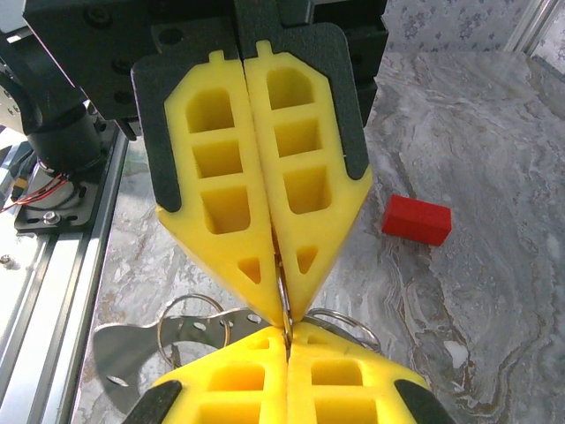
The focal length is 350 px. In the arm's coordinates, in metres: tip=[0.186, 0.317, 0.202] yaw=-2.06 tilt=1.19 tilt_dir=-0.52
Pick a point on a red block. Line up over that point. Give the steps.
Red block: at (415, 220)
Spot straight below the gripper: (287, 342)
Error right in the picture: about 0.138 m
Error up in the picture: about 0.181 m
Picture right, in the arm's axes = (cos(yaw), sin(yaw)) = (cos(-2.06), sin(-2.06)) = (-0.470, -0.883)
Picture up, in the arm's axes = (-sin(yaw), cos(yaw)) = (0.883, -0.470)
Move = error right * picture right + error up * picture up = 0.138 * (-0.470, -0.883) + 0.181 * (0.883, -0.470) = (0.095, -0.207) m
New position = tip + move = (0.186, 0.317) + (0.095, -0.207) = (0.281, 0.110) m
Length of the move = sqrt(0.095^2 + (-0.207)^2) = 0.228 m
Lined up before the move (within 0.02 m)? 0.228 >= 0.02, so no
